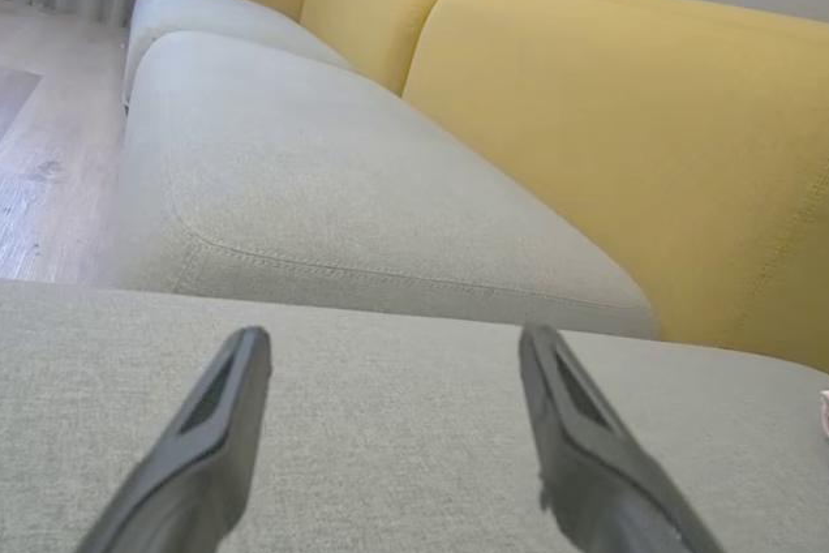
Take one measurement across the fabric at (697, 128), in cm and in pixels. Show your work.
Physical size ≈ 41.7 cm
Edge pixels: (658, 319), (724, 5)
Size in pixels = √((724 - 658)² + (319 - 5)²) = 321 px
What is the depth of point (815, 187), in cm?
64.6
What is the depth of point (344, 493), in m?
0.23
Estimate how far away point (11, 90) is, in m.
1.75
